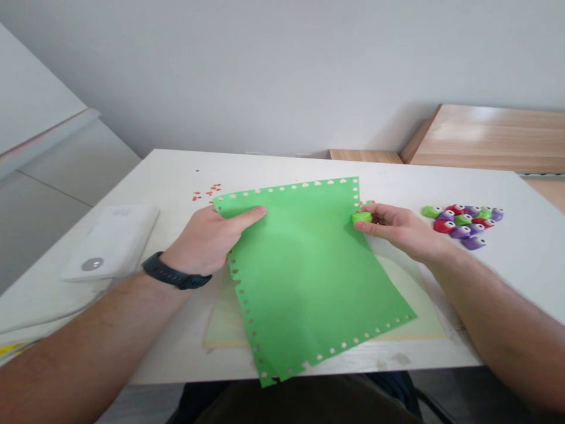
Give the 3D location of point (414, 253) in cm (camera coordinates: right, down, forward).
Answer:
(16.9, 7.0, 20.9)

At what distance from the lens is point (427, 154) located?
1088mm

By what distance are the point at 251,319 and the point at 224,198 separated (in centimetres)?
20.4

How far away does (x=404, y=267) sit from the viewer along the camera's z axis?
270mm

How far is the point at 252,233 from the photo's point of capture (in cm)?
27.0

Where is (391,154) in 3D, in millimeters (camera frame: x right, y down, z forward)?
(618, -436, 937)

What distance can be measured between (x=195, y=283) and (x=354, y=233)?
22.9cm

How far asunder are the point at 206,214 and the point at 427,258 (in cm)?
28.7

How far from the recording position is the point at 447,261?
190mm

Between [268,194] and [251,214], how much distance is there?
0.045 m

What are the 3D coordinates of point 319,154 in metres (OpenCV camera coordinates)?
(0.208, -0.416, 0.975)

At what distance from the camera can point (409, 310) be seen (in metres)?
0.232

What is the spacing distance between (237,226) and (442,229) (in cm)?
36.1

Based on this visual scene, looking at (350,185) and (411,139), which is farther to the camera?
(411,139)

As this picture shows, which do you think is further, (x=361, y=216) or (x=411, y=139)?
(x=411, y=139)

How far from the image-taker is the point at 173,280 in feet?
0.678

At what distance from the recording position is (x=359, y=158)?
3.051 ft

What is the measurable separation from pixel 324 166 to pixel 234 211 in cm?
30.0

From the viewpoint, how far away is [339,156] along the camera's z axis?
935mm

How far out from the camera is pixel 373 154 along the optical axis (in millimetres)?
942
